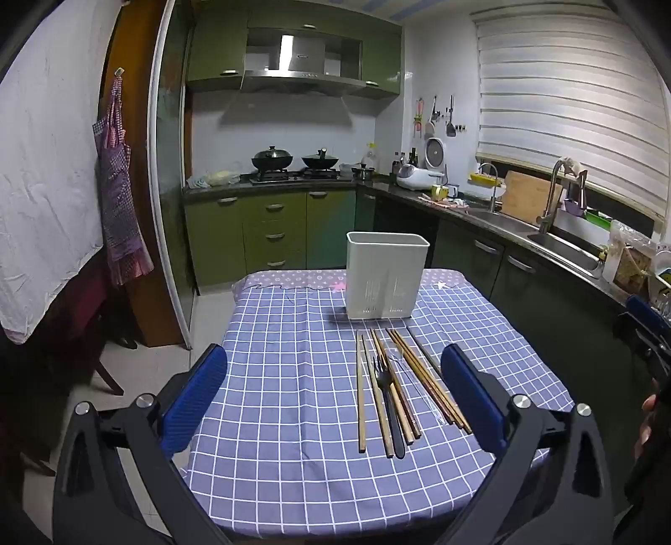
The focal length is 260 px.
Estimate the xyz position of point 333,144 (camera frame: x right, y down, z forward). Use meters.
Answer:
(0.003, -1.218, 2.184)

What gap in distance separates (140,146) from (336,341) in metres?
1.184

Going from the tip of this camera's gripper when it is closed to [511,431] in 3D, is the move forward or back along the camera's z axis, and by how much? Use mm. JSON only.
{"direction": "back", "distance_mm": 79}

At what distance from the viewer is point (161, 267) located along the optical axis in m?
1.111

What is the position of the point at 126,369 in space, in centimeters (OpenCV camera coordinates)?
(-120.0, 55.0, 106.4)

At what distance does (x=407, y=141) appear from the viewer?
6.444 ft

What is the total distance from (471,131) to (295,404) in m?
1.908

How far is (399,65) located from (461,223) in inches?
68.39

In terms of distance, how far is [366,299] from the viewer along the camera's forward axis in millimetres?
476

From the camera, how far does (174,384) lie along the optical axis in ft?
0.237

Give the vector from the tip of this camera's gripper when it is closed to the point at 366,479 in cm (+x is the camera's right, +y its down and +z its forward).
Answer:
(3.8, 19.3, 8.9)

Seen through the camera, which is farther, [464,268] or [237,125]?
[237,125]

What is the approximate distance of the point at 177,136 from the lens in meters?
1.324

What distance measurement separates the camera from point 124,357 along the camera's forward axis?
114.3cm

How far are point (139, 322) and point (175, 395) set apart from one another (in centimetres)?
155.5

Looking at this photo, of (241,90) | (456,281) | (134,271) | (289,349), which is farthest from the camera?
(241,90)

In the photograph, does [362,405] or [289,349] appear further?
[289,349]

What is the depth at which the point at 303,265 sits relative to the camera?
2051 mm

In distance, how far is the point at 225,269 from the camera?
180.9cm

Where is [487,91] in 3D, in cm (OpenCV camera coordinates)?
(106.8, -126.5, 119.5)

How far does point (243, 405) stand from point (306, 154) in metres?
2.223

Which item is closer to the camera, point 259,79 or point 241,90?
point 259,79

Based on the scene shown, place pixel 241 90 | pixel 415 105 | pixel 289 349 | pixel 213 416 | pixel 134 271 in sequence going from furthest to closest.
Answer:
pixel 415 105
pixel 241 90
pixel 134 271
pixel 289 349
pixel 213 416

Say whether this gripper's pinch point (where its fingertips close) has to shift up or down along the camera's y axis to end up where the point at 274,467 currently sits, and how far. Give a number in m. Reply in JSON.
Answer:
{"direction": "down", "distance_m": 0.184}

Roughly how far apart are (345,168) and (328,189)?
57.8 centimetres

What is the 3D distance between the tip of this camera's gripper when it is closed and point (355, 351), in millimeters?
302

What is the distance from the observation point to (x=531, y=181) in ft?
3.552
